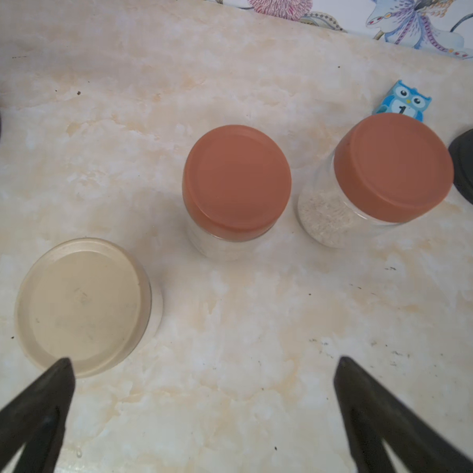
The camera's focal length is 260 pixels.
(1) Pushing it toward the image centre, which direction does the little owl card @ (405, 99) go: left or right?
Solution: left
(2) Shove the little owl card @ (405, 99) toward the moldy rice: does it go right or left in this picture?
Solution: left
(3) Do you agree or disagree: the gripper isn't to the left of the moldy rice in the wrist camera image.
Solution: disagree
